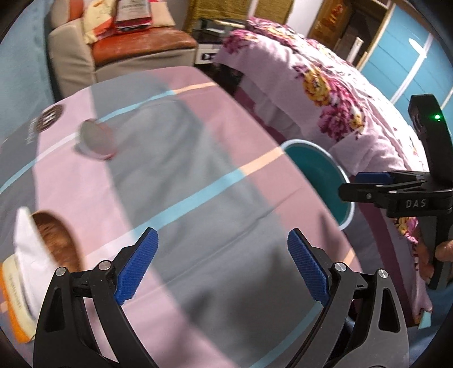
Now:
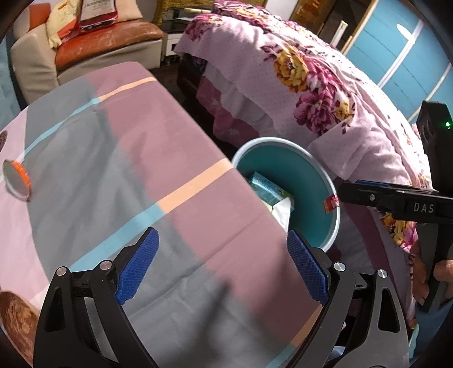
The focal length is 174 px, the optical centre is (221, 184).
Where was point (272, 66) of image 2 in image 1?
[301, 84]
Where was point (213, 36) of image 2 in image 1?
[250, 52]
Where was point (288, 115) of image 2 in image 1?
[314, 124]
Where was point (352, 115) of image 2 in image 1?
[362, 125]
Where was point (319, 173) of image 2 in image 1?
[337, 172]
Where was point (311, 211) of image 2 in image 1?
[330, 203]
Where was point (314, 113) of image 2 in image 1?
[334, 124]
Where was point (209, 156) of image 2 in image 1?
[268, 144]
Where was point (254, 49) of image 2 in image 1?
[287, 68]
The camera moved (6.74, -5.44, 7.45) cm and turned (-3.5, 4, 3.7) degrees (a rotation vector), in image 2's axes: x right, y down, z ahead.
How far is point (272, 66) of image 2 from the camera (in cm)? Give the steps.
In image 1: (301, 84)
Lens distortion: too large to triangulate
Estimated depth ≈ 34.8 cm
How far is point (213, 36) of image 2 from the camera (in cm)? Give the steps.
In image 1: (250, 52)
Lens distortion: too large to triangulate
Estimated depth ≈ 40.4 cm
